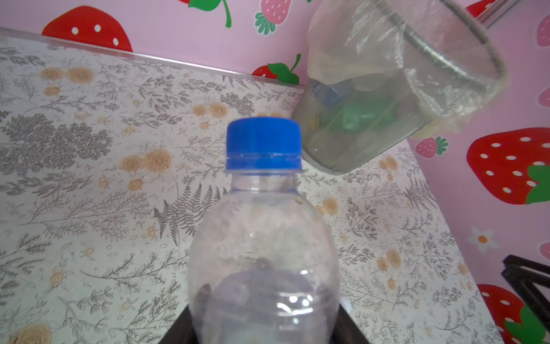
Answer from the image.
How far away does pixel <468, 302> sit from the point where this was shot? 46 cm
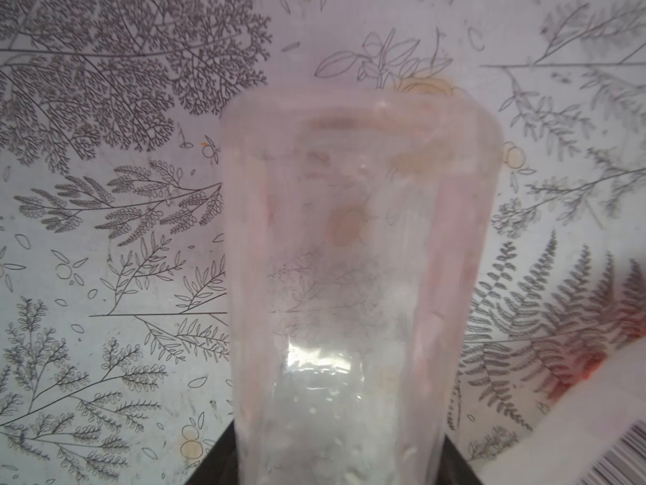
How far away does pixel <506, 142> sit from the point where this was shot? 13 cm
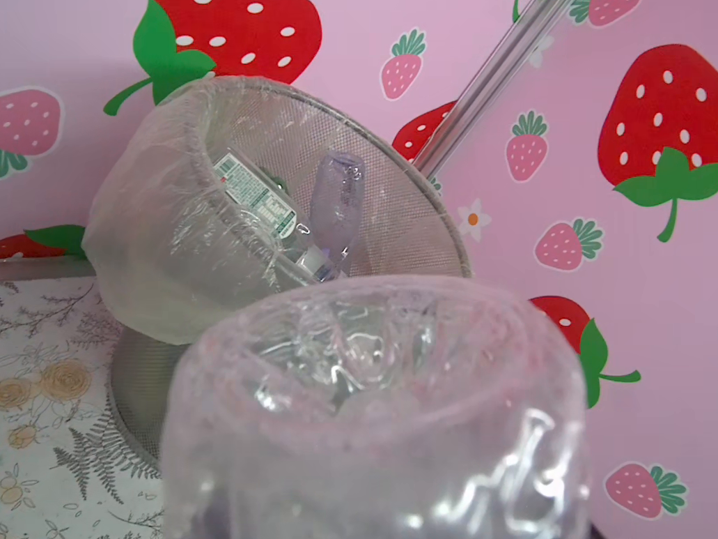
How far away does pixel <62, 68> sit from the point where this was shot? 40 cm
